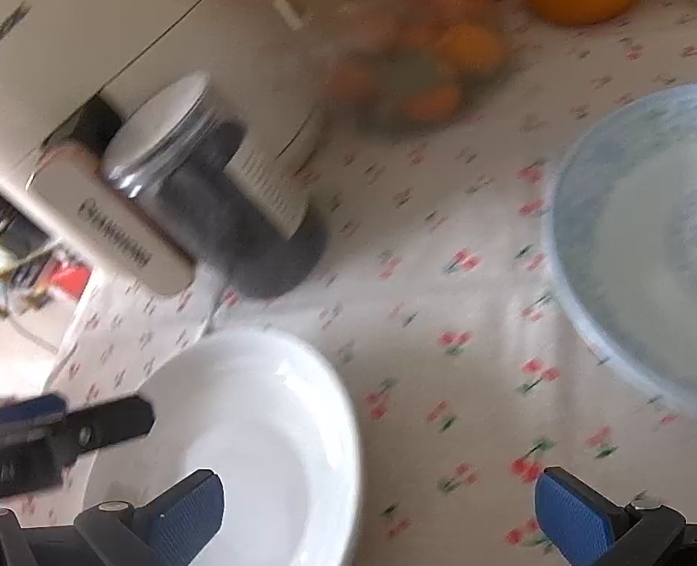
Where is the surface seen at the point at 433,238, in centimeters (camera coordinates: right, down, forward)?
(4.4, -2.3, 28.0)

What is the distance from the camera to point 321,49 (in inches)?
11.90

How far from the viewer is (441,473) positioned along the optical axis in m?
0.20

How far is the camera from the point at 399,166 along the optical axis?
0.33 m

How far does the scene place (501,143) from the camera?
0.30 meters

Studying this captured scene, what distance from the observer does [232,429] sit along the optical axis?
0.27 metres

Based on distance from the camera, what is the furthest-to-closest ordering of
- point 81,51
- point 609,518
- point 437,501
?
point 81,51, point 437,501, point 609,518

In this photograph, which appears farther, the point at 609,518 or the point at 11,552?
the point at 609,518

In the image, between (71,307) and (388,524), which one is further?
(71,307)

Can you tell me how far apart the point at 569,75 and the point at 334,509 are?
28.6 centimetres

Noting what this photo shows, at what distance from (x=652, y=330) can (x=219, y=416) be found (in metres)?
0.21

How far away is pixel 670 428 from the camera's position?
0.17 metres

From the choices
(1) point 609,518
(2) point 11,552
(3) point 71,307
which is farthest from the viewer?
(3) point 71,307

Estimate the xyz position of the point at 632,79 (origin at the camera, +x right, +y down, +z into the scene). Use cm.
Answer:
(17.0, -13.0, 28.8)

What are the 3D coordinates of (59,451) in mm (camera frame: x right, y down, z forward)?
(-111, 61, 181)

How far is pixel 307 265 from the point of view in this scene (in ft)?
1.02

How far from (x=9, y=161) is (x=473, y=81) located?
300 millimetres

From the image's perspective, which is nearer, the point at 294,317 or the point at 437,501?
the point at 437,501

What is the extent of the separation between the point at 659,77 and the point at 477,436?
0.25 metres

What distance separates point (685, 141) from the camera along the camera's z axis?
0.736 ft

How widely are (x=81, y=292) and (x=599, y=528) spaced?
3.780 ft

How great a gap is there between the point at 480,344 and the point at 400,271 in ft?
0.21

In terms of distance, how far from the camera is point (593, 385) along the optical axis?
0.20 meters
